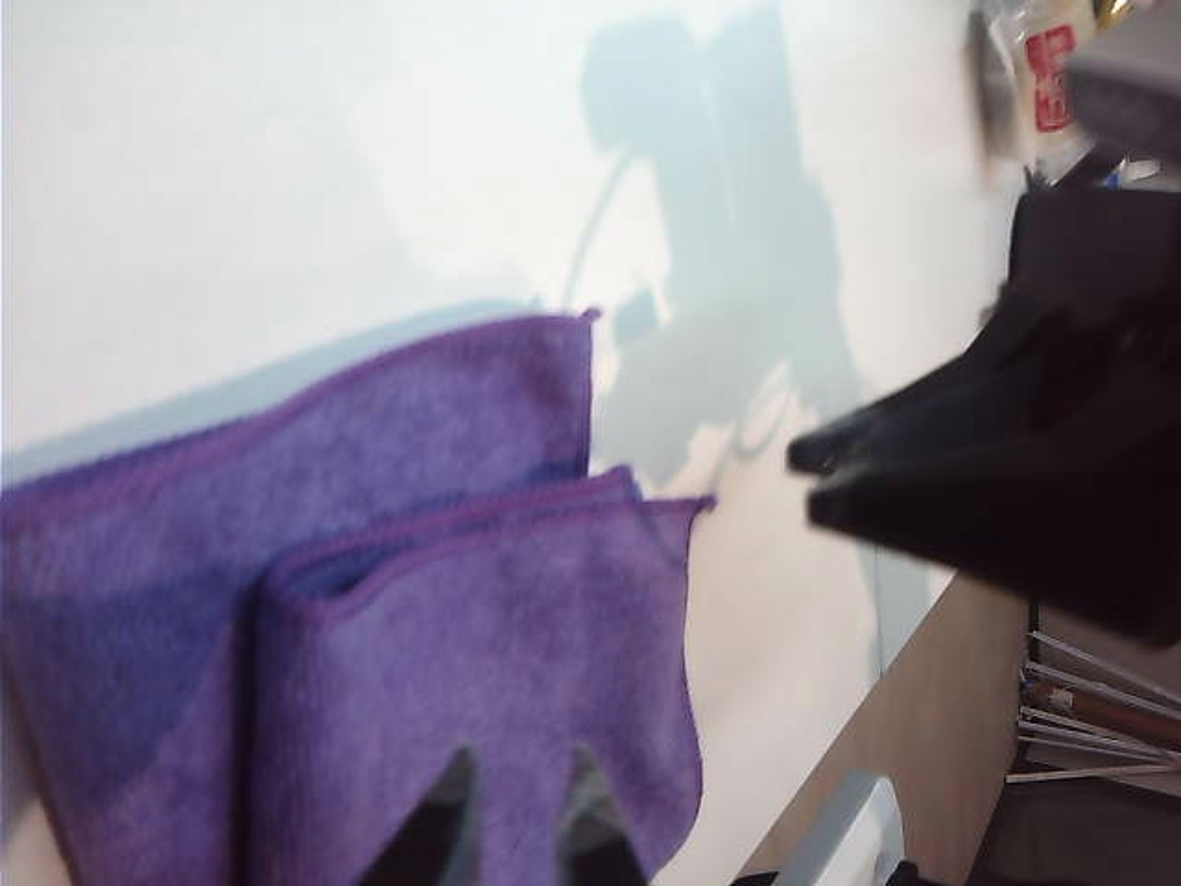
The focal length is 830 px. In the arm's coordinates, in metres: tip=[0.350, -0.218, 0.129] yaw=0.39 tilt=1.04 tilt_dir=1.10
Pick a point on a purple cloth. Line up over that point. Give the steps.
Purple cloth: at (519, 641)
Going straight down, the gripper lands at: (192, 686)
Offset right in the picture: about 0.079 m
Offset up in the picture: about -0.001 m
Picture right, in the arm's axes = (cos(yaw), sin(yaw)) = (cos(0.39), sin(0.39)) = (0.925, 0.380)
Picture up, in the arm's axes = (-sin(yaw), cos(yaw)) = (-0.380, 0.925)
Move = offset right * picture right + offset up * picture up = 0.079 * (0.925, 0.380) + (-0.001) * (-0.380, 0.925) = (0.073, 0.029) m
Goal = tip + move = (0.350, -0.218) + (0.073, 0.029) = (0.423, -0.189) m
Length of the move = sqrt(0.073^2 + 0.029^2) = 0.079 m
Lined up before moving (within 0.02 m)? 0.079 >= 0.02, so no
